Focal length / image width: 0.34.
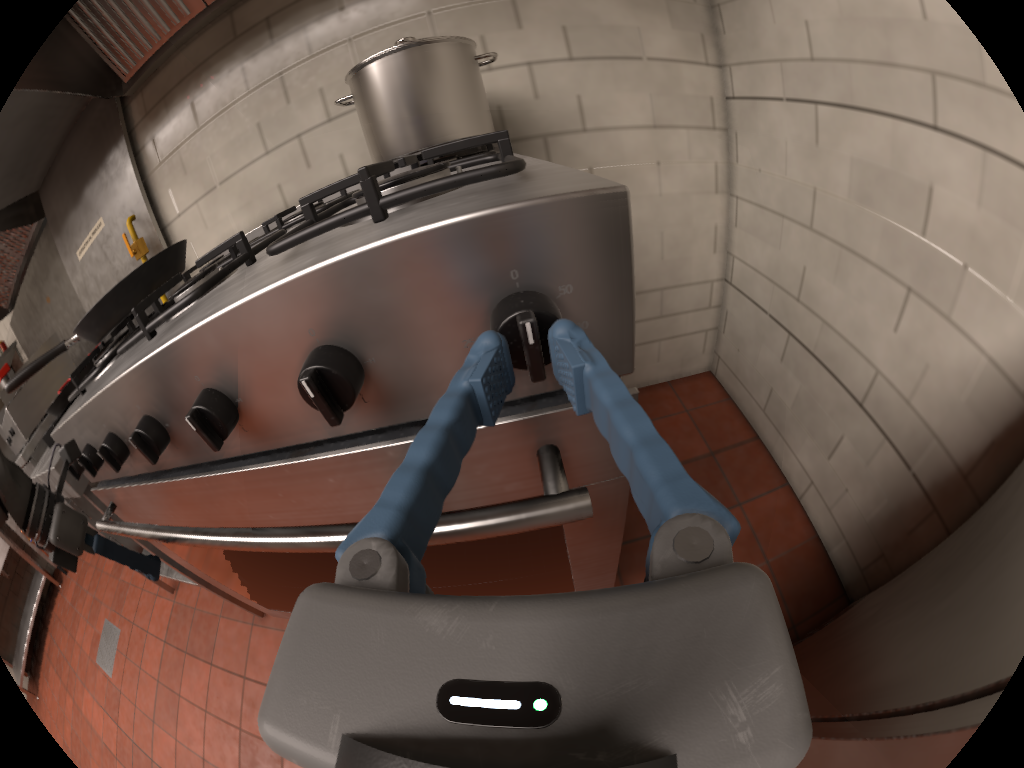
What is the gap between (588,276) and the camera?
187mm

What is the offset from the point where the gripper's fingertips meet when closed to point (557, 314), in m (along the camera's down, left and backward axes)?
(-0.022, -0.014, -0.006)

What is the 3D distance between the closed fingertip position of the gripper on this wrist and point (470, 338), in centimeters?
4.7

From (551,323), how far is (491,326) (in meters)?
0.034

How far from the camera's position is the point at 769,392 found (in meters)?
0.876

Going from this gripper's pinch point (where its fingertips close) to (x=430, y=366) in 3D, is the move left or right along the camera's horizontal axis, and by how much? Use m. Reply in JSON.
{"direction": "left", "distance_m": 0.061}

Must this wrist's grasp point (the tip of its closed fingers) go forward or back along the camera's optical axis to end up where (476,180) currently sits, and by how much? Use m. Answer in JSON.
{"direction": "forward", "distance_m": 0.025}

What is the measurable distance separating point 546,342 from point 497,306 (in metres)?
0.034

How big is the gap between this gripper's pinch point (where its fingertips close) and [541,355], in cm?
0.6

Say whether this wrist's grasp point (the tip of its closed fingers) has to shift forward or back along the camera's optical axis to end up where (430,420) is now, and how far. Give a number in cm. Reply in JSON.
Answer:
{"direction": "back", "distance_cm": 5.0}

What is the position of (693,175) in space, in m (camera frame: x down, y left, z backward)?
(-0.590, -0.514, -0.774)

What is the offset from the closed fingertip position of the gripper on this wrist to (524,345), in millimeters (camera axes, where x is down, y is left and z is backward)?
(-4, 3, 3)

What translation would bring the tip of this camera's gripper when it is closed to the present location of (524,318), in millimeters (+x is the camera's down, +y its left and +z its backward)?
(-16, 4, 10)

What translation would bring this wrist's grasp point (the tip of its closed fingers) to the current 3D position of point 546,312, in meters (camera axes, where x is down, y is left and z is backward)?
(-0.021, -0.008, 0.001)

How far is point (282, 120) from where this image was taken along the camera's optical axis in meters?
0.570

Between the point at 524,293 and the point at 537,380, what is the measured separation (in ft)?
0.157

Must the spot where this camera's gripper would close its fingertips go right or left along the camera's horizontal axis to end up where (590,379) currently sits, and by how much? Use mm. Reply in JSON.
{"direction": "right", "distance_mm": 20}

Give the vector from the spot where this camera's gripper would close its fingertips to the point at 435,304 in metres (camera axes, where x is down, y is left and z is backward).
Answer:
(-0.029, 0.052, -0.013)

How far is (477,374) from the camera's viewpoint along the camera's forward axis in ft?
0.469

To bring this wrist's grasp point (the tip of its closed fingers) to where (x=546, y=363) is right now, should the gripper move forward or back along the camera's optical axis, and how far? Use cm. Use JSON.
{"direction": "forward", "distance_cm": 1.9}
